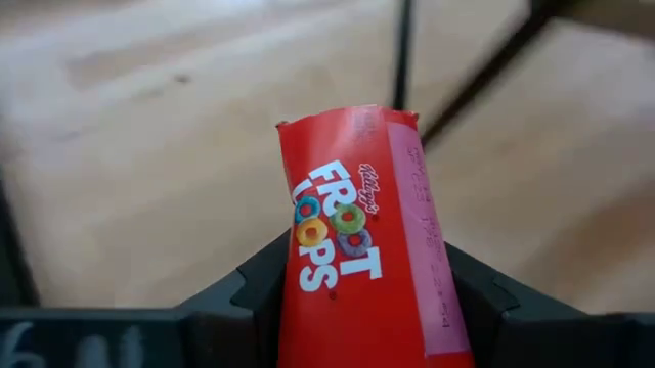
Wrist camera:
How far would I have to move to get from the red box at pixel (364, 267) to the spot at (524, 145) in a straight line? ~0.225 m.
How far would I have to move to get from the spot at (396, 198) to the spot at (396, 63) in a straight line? ~0.202 m.
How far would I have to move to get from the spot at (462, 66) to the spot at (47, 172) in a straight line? ~0.286 m.
